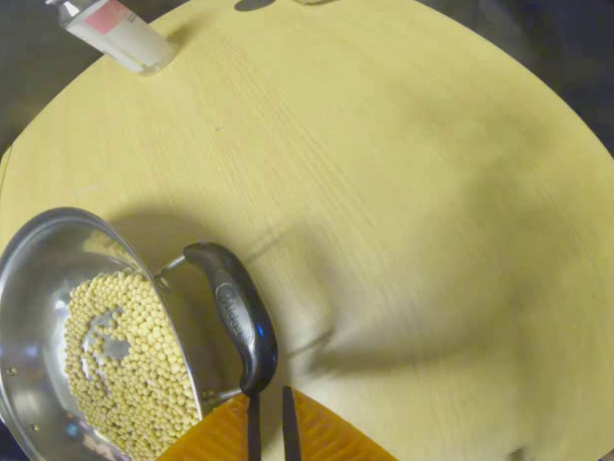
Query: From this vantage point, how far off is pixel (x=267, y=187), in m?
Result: 0.220 meters.
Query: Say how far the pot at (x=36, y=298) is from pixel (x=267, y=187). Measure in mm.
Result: 251 millimeters.
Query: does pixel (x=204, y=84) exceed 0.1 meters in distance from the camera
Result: Yes.
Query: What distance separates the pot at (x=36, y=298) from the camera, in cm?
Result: 21.5 centimeters.
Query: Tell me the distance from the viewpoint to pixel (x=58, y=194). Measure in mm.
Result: 294 millimeters.
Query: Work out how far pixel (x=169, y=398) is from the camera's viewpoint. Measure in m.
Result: 0.189 meters.
